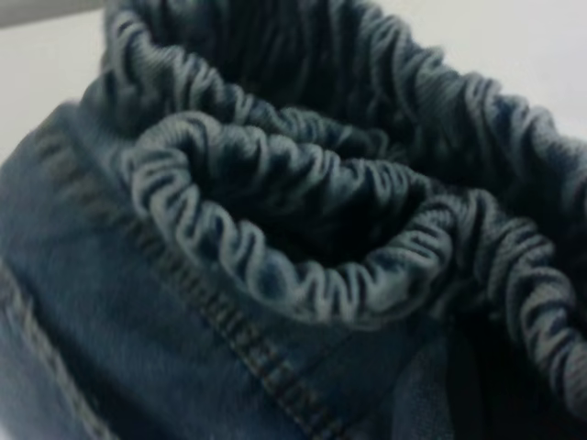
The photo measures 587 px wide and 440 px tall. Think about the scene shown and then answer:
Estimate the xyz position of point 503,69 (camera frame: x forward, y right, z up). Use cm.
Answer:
(43.6, 15.7, 12.1)

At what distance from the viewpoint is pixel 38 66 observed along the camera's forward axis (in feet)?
1.047

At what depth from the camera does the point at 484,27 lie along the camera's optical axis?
45.6cm

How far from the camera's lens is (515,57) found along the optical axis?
1.469 ft

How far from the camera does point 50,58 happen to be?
0.324 meters

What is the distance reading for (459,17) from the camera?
45.3 centimetres

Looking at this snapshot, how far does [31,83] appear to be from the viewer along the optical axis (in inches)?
12.33

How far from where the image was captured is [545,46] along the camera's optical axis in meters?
0.464

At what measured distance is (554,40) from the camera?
18.53 inches

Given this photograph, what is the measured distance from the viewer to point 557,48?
467 mm
